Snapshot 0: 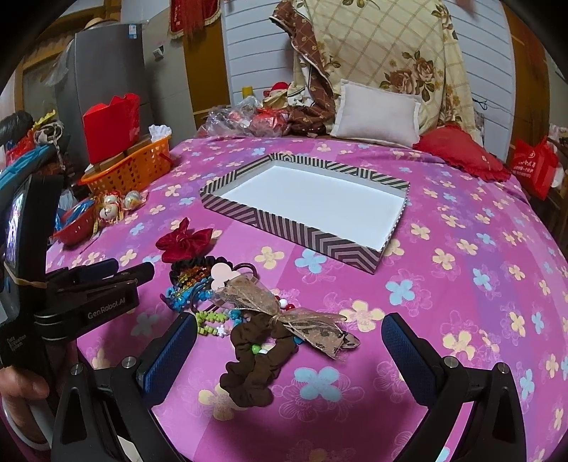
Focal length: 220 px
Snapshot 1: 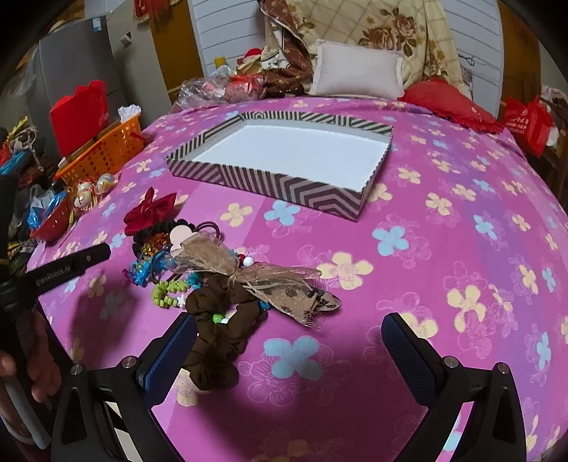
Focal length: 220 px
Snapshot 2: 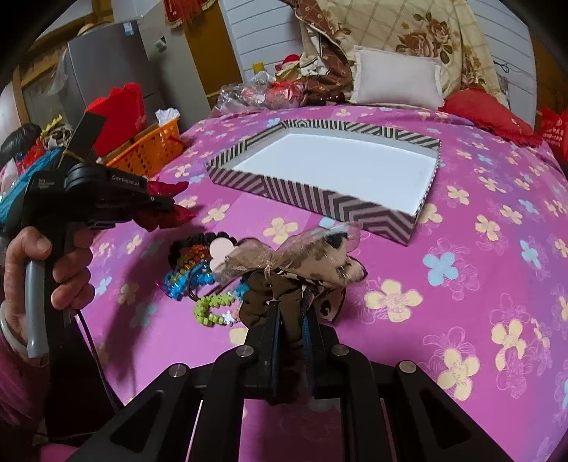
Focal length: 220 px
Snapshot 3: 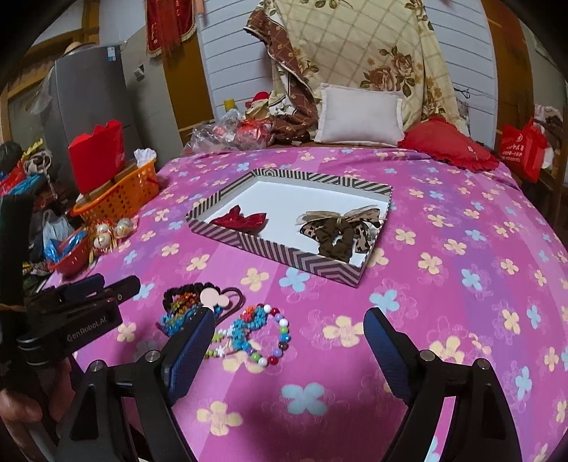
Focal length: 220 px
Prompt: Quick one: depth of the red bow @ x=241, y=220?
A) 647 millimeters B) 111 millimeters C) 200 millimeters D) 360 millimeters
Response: D) 360 millimeters

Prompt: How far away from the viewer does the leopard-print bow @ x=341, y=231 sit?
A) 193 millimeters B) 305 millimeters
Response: B) 305 millimeters

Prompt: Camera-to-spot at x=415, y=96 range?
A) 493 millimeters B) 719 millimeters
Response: B) 719 millimeters

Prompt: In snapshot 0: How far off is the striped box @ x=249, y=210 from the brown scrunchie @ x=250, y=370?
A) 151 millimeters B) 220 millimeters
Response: B) 220 millimeters

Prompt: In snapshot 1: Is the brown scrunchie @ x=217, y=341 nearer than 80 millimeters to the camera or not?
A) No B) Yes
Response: A) No

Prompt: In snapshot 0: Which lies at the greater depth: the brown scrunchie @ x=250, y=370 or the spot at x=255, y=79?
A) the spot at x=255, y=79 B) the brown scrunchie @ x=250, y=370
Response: A) the spot at x=255, y=79

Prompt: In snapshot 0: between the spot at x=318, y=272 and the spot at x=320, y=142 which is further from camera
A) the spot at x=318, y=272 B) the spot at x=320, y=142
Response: B) the spot at x=320, y=142

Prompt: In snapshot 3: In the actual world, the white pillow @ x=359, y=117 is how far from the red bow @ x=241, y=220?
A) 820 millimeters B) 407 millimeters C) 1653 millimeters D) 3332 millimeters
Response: A) 820 millimeters

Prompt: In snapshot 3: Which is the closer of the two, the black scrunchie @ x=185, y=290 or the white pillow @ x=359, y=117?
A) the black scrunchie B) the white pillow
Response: A) the black scrunchie

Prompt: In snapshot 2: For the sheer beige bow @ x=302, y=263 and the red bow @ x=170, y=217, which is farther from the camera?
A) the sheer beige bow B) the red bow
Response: B) the red bow

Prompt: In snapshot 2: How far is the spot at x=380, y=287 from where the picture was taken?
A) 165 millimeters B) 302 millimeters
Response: A) 165 millimeters

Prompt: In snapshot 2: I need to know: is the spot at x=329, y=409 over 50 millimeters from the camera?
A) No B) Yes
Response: B) Yes

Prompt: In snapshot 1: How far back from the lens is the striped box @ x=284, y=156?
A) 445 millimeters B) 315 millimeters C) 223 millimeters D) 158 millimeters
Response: B) 315 millimeters

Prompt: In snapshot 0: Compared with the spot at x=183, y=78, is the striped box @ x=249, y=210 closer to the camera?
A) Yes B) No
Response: A) Yes

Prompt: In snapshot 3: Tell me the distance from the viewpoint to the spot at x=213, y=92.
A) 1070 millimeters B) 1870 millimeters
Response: A) 1070 millimeters

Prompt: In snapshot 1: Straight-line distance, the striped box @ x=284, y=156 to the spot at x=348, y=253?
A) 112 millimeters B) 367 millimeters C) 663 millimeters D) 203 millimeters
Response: D) 203 millimeters

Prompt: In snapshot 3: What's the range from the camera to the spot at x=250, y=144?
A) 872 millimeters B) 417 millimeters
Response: A) 872 millimeters

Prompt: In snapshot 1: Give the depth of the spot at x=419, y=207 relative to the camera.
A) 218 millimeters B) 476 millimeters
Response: A) 218 millimeters

